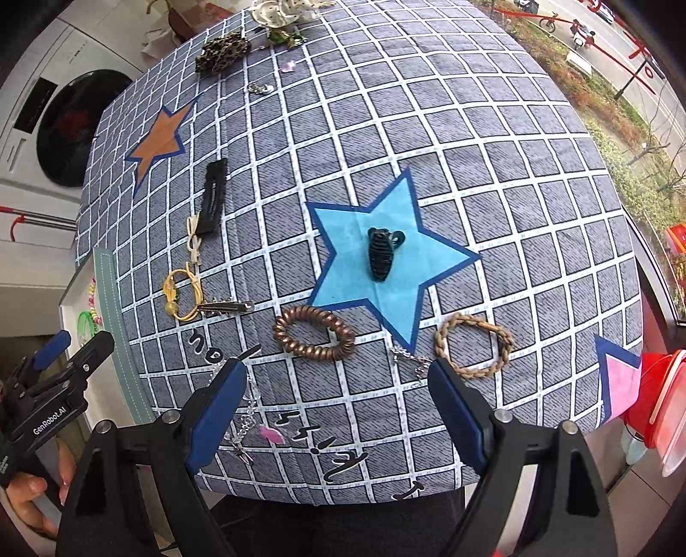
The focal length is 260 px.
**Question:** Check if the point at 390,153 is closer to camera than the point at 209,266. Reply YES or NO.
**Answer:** YES

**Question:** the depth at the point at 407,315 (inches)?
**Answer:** 7.3

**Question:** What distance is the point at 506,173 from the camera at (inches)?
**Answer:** 6.6

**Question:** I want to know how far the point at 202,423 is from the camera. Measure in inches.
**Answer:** 2.6

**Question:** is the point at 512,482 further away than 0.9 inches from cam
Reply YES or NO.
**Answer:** YES

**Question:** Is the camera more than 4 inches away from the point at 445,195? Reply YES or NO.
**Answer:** YES

